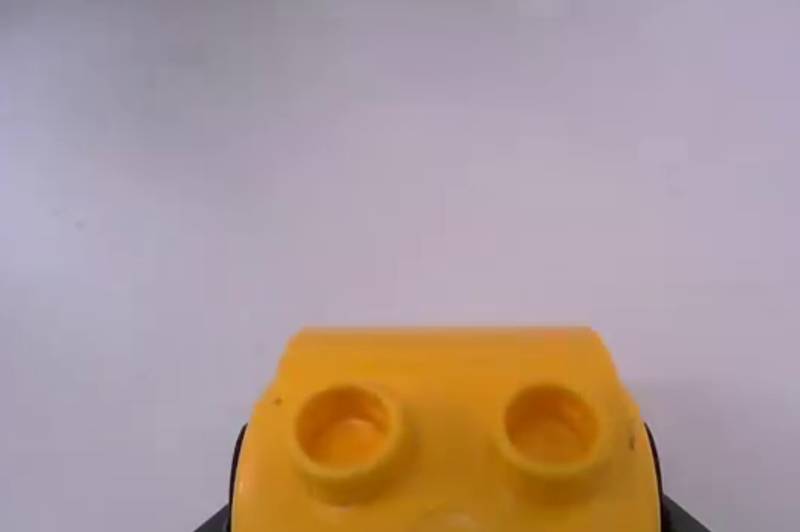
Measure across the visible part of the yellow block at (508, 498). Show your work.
Physical span ≈ 5.3 cm
Endpoints: (233, 498), (658, 498)
Span in the image = 658 - 233 = 425 px
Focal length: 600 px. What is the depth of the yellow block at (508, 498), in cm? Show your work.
Distance from the camera = focal length * physical span / span in the image = 600 * 5.3 / 425 = 7.5 cm
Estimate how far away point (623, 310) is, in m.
0.13
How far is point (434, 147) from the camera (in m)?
0.16
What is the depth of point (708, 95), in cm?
16.2
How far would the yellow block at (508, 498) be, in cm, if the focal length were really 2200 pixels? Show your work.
Distance from the camera = focal length * physical span / span in the image = 2200 * 5.3 / 425 = 27.4 cm
